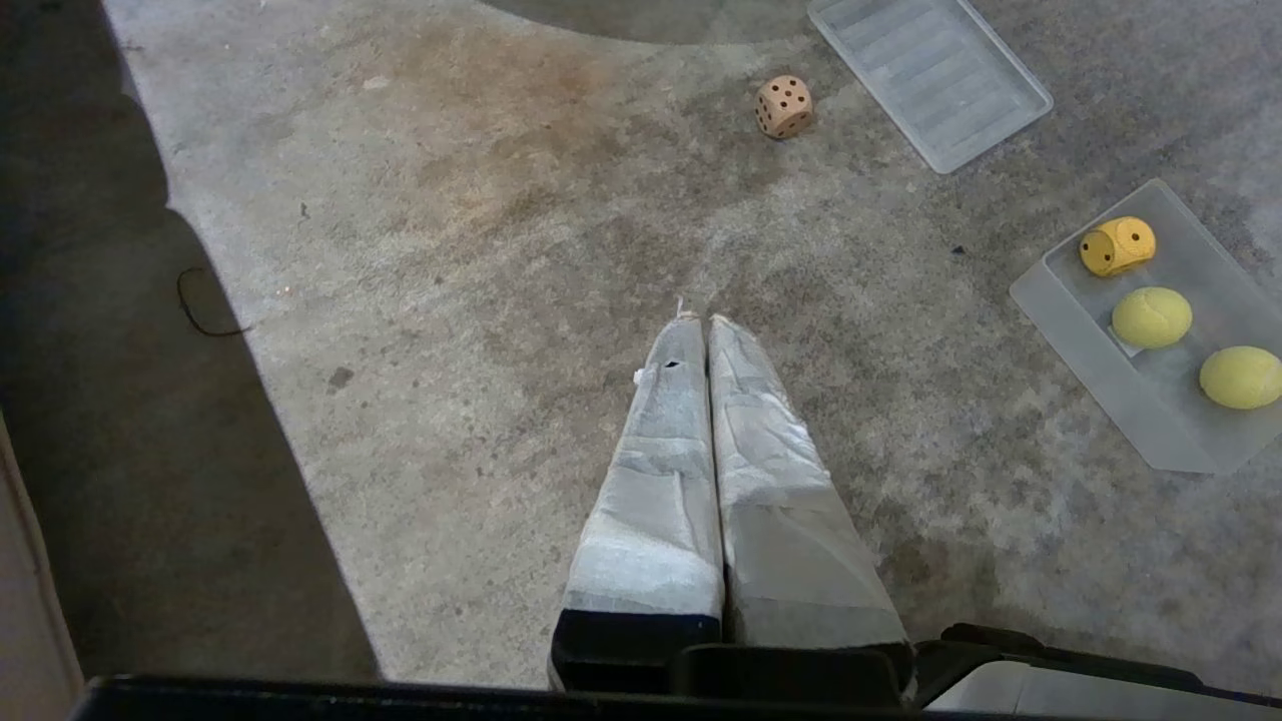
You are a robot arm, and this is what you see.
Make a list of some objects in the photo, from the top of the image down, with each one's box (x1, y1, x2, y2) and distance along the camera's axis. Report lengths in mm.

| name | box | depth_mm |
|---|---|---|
| clear plastic container | [809, 0, 1053, 173] | 787 |
| wooden die | [754, 75, 814, 139] | 715 |
| clear plastic container | [1011, 179, 1282, 474] | 662 |
| yellow die | [1079, 216, 1156, 277] | 694 |
| yellow ball | [1112, 286, 1193, 348] | 670 |
| yellow ball | [1199, 346, 1282, 410] | 664 |

